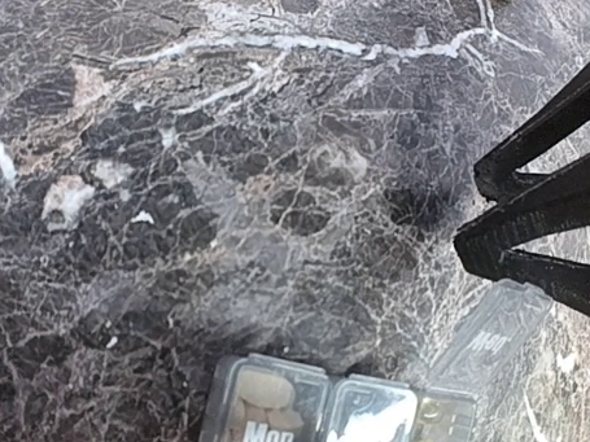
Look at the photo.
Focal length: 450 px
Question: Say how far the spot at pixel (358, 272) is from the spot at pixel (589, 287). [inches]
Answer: 2.9 in

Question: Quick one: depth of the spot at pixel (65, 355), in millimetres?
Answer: 103 mm

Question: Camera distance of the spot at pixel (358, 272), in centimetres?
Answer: 14.3 cm

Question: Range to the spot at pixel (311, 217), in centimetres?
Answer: 14.0 cm

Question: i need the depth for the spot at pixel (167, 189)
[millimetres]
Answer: 123 mm

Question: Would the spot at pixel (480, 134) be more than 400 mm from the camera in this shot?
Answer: No

